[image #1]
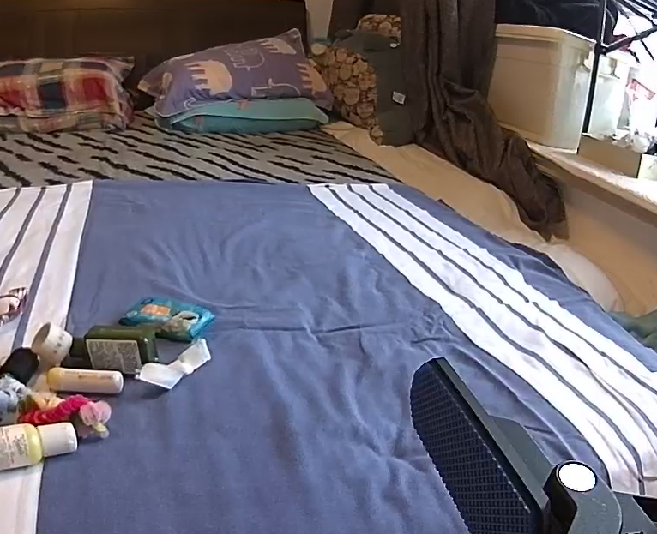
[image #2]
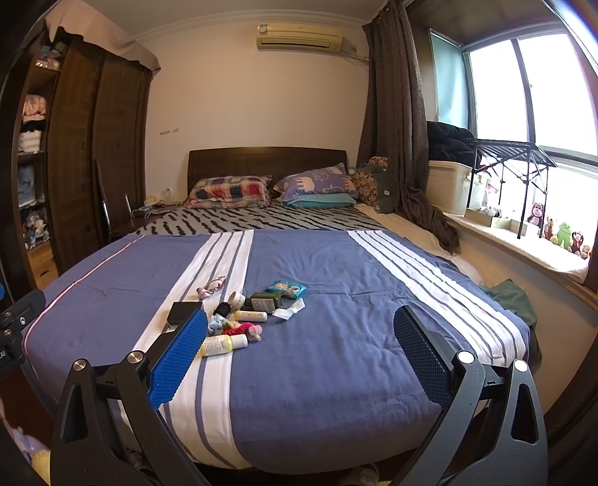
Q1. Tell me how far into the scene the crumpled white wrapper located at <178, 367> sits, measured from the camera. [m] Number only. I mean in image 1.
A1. 0.45

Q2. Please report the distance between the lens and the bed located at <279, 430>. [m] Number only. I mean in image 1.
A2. 0.41

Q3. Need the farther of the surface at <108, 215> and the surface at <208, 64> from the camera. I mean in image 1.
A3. surface at <208, 64>

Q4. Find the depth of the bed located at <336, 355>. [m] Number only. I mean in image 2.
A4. 0.35

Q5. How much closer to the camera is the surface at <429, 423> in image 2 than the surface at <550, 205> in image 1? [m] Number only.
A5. 0.96

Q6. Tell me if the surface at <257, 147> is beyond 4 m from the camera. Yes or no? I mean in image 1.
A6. no

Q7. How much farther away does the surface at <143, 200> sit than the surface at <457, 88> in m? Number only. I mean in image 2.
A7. 0.67

